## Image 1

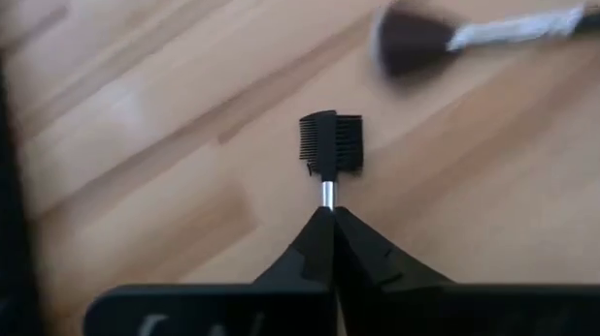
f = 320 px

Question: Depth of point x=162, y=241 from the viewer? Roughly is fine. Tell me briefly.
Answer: About 5 inches from the camera.

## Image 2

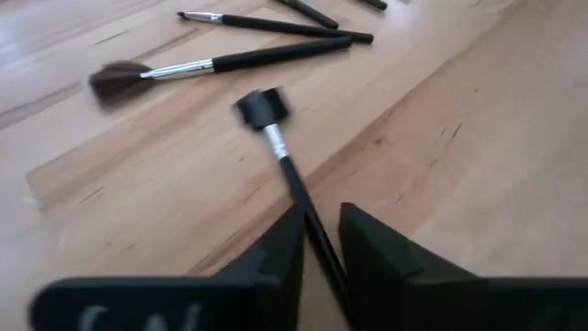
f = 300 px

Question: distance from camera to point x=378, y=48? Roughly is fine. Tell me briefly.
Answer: 6 inches from the camera.

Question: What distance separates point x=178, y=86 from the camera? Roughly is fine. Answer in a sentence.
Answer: The camera is 5 inches from point x=178, y=86.

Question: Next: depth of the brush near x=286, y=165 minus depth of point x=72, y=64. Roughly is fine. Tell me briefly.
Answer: Around -2 inches, I think.

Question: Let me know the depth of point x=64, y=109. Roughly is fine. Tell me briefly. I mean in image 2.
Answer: Somewhere near 5 inches.

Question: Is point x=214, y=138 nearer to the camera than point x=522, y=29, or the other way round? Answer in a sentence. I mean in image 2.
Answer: Point x=214, y=138 is closer.

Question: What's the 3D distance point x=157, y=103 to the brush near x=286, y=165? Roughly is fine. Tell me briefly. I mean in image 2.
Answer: Around 3 inches.

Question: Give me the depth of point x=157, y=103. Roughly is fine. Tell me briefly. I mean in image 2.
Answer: 5 inches, roughly.

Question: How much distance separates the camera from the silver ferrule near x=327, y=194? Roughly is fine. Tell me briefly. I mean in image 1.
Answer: Looks like 5 inches.

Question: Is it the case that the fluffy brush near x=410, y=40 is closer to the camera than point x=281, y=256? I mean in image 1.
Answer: no

